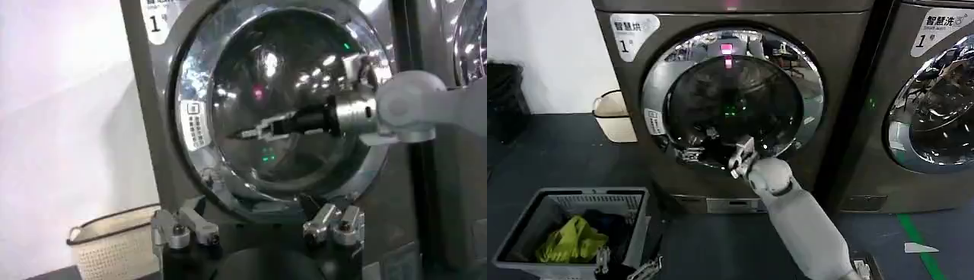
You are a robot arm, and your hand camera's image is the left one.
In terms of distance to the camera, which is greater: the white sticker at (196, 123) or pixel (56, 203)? pixel (56, 203)
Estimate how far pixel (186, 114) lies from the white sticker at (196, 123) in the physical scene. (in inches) 1
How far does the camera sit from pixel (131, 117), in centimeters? 129
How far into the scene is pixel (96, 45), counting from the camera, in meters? 1.23
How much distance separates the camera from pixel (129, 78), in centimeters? 129
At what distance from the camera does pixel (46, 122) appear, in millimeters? 1172
